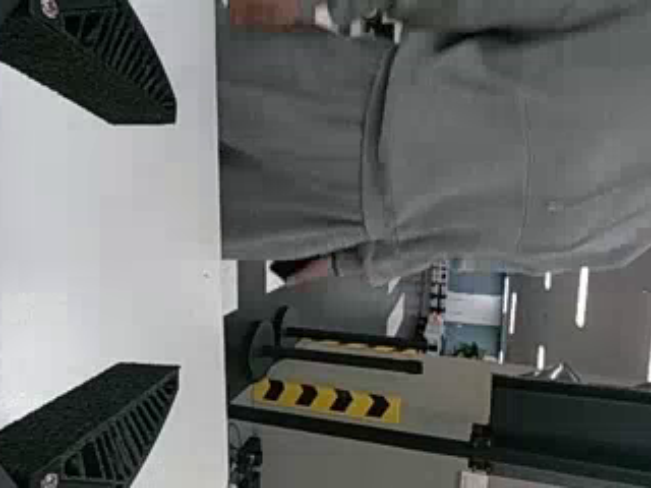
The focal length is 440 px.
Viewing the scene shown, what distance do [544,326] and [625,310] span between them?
3956 millimetres

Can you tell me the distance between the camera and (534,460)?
127.5cm

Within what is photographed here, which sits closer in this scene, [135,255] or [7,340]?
[7,340]

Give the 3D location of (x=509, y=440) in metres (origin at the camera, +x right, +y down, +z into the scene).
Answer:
(0.576, 0.614, 1.352)

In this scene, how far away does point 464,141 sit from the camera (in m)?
0.577

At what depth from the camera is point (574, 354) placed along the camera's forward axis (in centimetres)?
588.6

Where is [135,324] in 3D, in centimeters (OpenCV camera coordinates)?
(-17.9, 7.6, 42.3)

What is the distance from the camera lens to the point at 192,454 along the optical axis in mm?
524

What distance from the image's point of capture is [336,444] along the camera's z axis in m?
2.300

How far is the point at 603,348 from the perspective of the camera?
15.690ft

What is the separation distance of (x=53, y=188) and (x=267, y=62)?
1.223 feet

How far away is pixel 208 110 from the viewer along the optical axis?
0.519 metres

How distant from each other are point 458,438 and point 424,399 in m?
0.250

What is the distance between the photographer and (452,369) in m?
2.616

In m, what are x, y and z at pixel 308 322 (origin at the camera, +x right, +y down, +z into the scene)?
(-0.122, 0.574, 3.255)

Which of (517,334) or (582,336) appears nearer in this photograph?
(582,336)

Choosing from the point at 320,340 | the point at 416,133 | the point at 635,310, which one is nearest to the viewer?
the point at 416,133

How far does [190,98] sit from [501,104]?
0.387 metres

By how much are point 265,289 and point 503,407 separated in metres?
1.463

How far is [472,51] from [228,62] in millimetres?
335

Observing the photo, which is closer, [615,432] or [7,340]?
[7,340]

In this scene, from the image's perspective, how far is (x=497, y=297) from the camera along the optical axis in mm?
13474

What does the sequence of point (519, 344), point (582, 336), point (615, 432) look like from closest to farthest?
point (615, 432) → point (582, 336) → point (519, 344)
